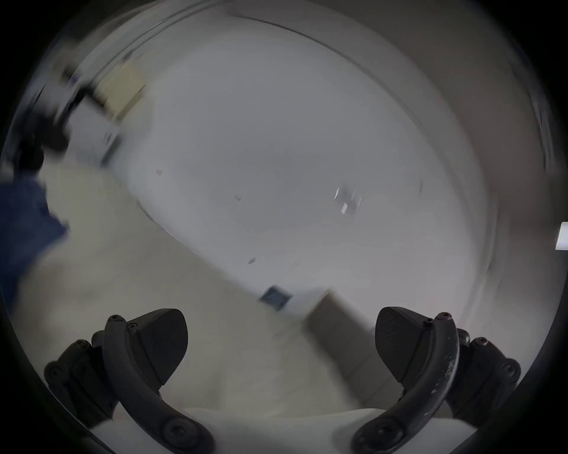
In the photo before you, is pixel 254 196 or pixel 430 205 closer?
pixel 254 196

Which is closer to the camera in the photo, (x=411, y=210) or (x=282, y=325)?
(x=282, y=325)

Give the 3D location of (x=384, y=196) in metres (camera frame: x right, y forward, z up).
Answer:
(0.929, 1.361, 0.285)

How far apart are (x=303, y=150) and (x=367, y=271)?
45.39 inches

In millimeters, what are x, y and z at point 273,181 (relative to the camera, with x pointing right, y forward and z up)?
(-78, 1166, 325)

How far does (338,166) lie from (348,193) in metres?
0.237

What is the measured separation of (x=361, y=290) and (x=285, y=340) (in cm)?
92.4

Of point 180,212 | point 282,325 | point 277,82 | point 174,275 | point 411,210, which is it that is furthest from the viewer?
point 411,210

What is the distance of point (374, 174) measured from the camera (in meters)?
1.332

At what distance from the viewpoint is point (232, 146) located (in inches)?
43.48

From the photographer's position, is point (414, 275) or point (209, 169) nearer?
point (209, 169)

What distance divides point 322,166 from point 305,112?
0.513m

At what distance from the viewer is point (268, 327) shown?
2.466 ft

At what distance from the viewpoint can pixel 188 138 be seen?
103.7 centimetres

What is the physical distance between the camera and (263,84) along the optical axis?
112.0 centimetres

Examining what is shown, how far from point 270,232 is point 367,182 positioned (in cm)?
94.0

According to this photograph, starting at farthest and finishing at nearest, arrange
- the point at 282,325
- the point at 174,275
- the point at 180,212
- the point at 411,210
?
1. the point at 411,210
2. the point at 180,212
3. the point at 282,325
4. the point at 174,275

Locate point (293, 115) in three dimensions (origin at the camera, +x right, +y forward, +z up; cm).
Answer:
(7.4, 117.7, 91.3)

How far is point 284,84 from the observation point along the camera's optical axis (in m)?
1.149

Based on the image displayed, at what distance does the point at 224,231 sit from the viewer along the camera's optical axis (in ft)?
3.608

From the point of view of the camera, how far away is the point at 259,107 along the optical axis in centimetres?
112.6

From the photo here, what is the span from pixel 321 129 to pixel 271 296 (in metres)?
1.379

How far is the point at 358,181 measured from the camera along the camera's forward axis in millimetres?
1300
